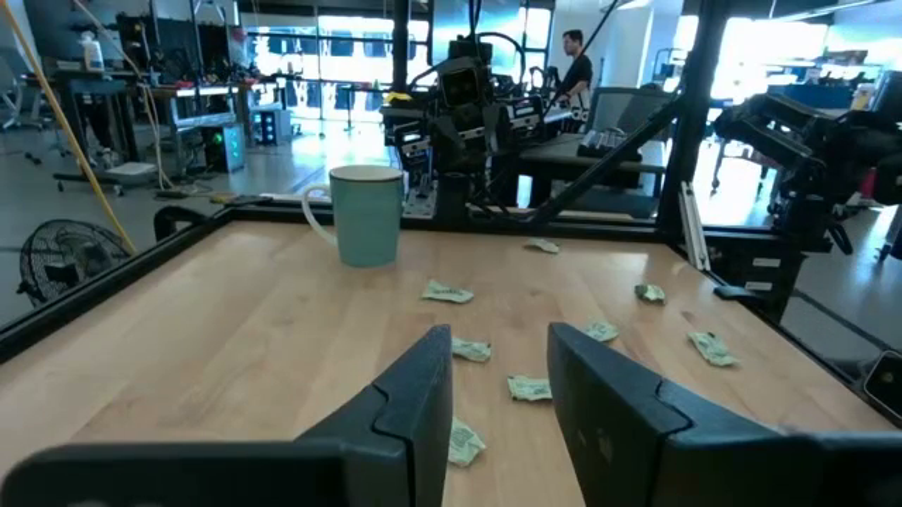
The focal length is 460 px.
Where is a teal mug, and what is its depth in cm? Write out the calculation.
Location: (364, 188)
Opposite edges: (351, 166), (351, 265)
Size in pixels = 265 − 166 = 99 px
True size ≈ 12.8 cm
Depth = focal length × true size / size in pixels = 460 × 12.8 / 99 = 59.5 cm
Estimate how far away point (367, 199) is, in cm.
56.8
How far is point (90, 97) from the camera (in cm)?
419.4
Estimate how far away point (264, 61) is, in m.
4.558
